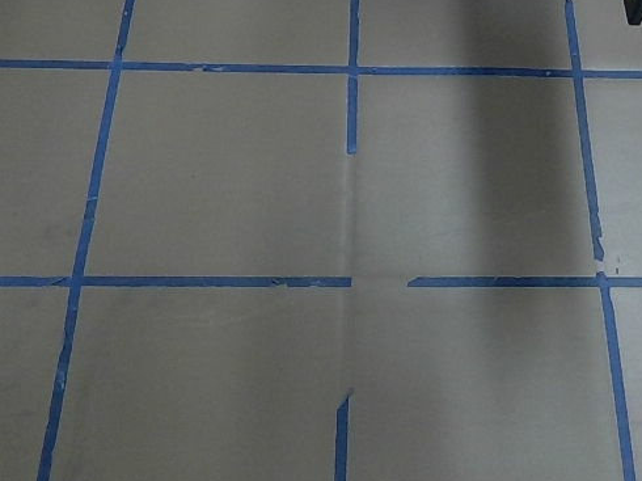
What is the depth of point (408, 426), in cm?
79.0
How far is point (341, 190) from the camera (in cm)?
89.9
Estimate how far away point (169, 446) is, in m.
0.772
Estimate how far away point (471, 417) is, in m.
0.798
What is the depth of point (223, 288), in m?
0.841
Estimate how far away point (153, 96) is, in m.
0.944
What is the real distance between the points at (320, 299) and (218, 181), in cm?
16.2
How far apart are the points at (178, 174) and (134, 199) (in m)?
0.048
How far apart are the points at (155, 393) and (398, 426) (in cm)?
21.4
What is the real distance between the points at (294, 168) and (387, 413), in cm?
25.7
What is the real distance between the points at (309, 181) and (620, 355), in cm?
33.9
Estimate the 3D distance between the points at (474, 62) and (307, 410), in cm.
40.6
